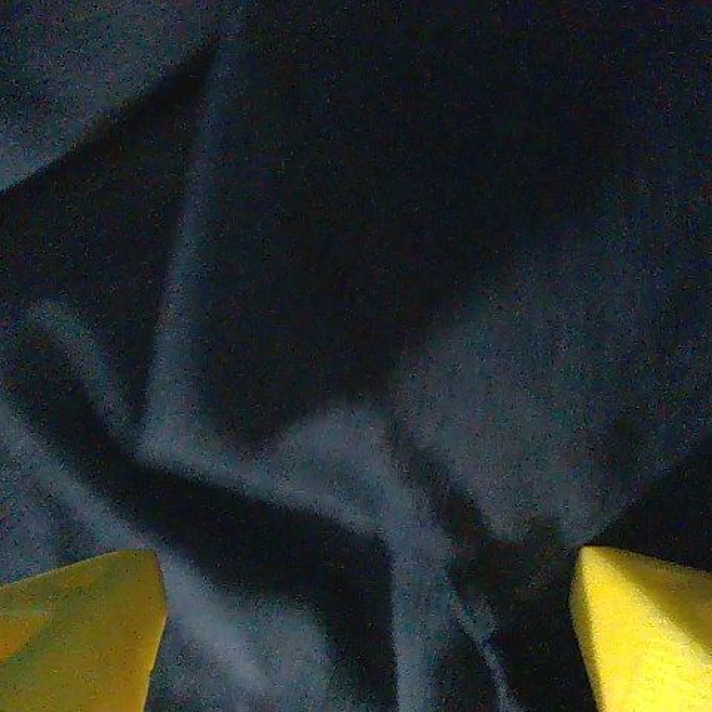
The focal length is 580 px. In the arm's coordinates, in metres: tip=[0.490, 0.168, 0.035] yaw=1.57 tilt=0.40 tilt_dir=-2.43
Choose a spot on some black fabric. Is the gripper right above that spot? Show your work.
Black fabric: pixel (367, 310)
Where the gripper would land: (383, 544)
Error right in the image: about -0.003 m
Error up in the image: about 0.042 m
Image right, in the arm's axes = (cos(yaw), sin(yaw)) = (cos(1.57), sin(1.57)) = (0.001, 1.000)
Image up, in the arm's axes = (-sin(yaw), cos(yaw)) = (-1.000, 0.001)
Move = error right * image right + error up * image up = -0.003 * (0.001, 1.000) + 0.042 * (-1.000, 0.001) = (-0.042, -0.003) m
Target = tip + move = (0.490, 0.168) + (-0.042, -0.003) = (0.448, 0.165) m
Distance to move = sqrt((-0.042)^2 + (-0.003)^2) = 0.042 m
Lined up (within 0.02 m)? 0.042 >= 0.02, so no
